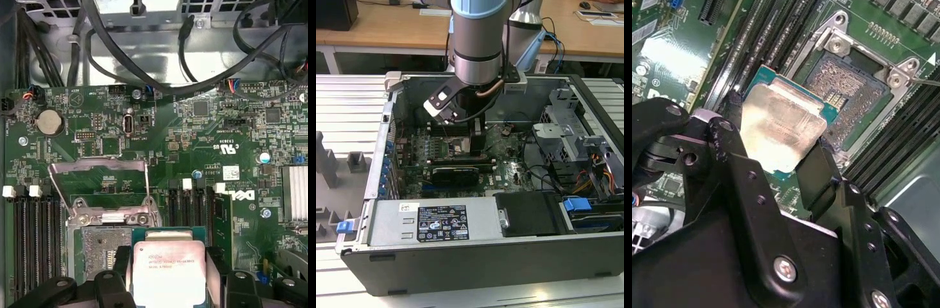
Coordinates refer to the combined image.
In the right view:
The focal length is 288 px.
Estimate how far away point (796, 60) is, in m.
0.176
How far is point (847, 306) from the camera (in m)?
0.068
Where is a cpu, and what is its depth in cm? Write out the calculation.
Pixel: (783, 126)
Edge pixels: (743, 101), (812, 147)
Size in the image = sqrt((812 - 743)^2 + (147 - 101)^2) = 83 px
Real size: about 4.3 cm
Depth = focal length * real size / size in the image = 288 * 4.3 / 83 = 14.9 cm
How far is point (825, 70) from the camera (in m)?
0.178
